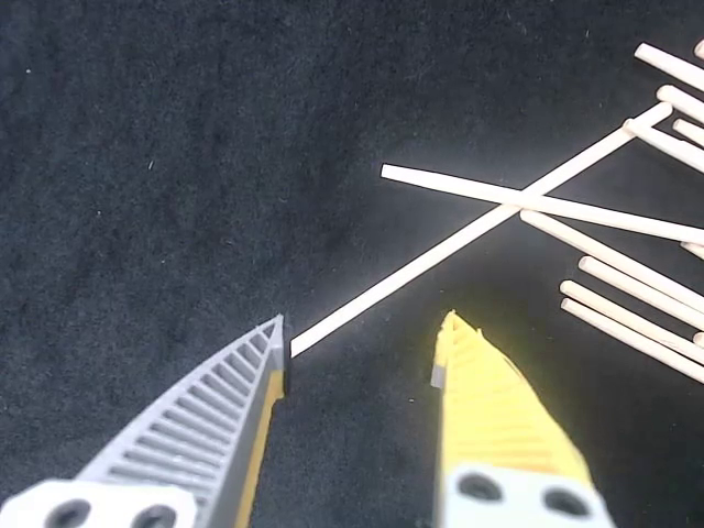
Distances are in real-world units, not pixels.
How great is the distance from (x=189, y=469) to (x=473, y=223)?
0.14 meters

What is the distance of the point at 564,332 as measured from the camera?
0.19m

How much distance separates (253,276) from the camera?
0.629 feet

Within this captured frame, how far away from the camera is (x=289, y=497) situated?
0.655ft

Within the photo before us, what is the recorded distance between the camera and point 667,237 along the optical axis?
186 millimetres

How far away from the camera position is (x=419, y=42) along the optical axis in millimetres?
182

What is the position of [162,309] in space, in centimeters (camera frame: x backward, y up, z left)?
(-19.4, -2.0, 6.8)

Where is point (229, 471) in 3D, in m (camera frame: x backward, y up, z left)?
(-0.079, -0.034, 0.017)

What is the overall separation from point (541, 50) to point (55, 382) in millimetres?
223

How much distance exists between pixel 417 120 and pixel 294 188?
52mm

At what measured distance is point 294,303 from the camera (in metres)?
0.19

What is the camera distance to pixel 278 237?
0.19 metres

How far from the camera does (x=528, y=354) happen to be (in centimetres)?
19.2

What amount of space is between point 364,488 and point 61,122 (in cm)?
18.3

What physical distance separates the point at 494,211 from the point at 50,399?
7.38 inches

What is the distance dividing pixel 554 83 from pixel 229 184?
4.92 inches

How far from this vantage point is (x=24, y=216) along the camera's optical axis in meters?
0.19

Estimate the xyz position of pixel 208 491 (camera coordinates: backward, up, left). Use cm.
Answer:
(-7.4, -3.4, 1.9)
